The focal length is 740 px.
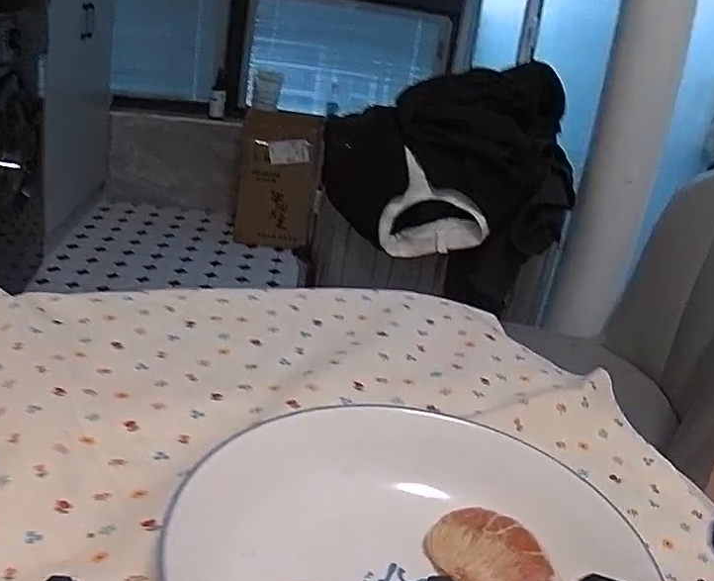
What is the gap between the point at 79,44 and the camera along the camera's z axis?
7.157ft

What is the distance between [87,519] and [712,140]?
50.39 inches

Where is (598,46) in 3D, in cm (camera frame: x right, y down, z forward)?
(51.4, -52.3, 143.7)

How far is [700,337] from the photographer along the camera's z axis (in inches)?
43.31

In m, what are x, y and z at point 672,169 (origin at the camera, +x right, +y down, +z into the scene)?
(0.575, -0.234, 1.244)

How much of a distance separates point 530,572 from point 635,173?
42.79 inches

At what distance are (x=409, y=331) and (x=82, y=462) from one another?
26.6cm

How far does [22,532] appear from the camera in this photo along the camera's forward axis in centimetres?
28.0

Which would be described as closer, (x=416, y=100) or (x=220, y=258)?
(x=416, y=100)

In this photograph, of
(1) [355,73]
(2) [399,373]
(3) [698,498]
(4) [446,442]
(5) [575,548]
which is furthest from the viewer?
(1) [355,73]

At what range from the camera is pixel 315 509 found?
12.41 inches

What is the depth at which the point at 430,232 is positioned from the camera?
1.217 meters

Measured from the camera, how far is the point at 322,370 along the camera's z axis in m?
0.447

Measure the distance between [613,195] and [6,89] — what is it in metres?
1.422

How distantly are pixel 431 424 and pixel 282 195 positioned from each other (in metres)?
2.191

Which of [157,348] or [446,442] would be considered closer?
[446,442]

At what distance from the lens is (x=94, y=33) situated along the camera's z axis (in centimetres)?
229.4

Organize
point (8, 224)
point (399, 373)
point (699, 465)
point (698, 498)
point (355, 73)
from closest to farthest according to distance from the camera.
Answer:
point (698, 498) < point (399, 373) < point (699, 465) < point (8, 224) < point (355, 73)

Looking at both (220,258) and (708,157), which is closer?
(708,157)

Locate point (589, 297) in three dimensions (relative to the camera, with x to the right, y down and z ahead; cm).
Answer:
(42.9, 0.2, 131.3)

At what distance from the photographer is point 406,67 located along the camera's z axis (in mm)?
2739

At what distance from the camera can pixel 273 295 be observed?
540mm

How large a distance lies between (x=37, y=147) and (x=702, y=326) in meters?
1.727
